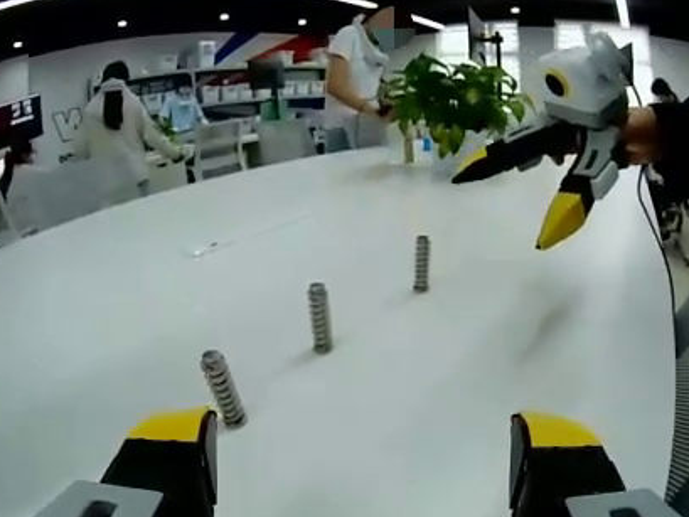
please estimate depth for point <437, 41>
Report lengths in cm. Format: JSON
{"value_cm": 529.8}
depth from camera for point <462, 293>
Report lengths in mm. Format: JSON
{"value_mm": 351}
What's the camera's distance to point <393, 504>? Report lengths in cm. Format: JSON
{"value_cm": 15.5}
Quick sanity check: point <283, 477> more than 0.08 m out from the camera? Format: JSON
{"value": true}
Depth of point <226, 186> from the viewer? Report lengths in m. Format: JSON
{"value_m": 0.966}
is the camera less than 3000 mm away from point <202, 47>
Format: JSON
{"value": false}
